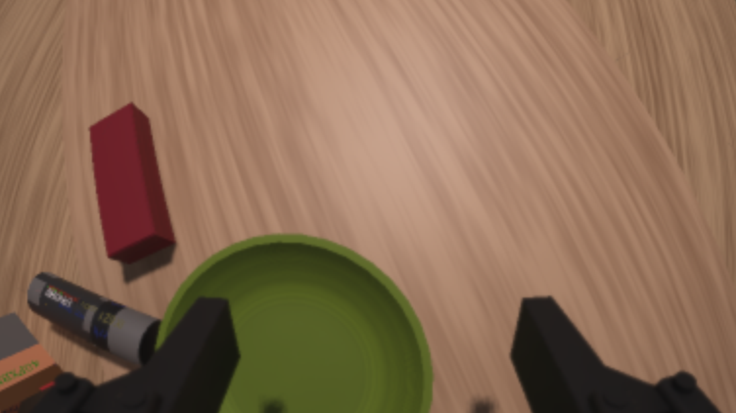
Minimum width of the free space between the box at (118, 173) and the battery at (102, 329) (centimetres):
1.6
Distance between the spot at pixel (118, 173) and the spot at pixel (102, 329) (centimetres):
6.5
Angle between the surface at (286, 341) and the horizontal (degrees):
0
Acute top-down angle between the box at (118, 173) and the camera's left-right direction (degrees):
67
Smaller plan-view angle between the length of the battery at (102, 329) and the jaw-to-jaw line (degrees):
12
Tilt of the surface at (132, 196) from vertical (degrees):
90
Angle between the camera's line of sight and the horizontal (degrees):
74
